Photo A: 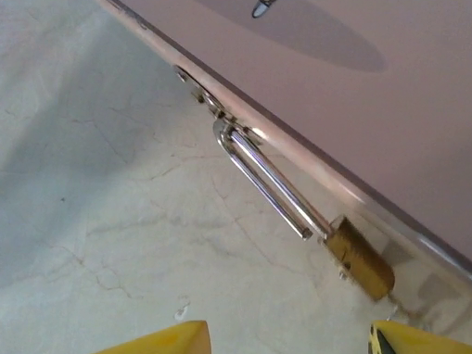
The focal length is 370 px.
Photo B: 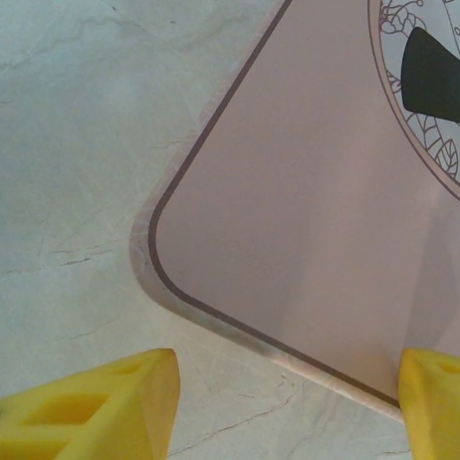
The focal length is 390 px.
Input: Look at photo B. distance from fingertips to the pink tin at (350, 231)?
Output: 4.2 cm
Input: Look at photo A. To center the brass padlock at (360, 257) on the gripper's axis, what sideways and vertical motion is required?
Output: right 2.3 cm, then up 0.6 cm
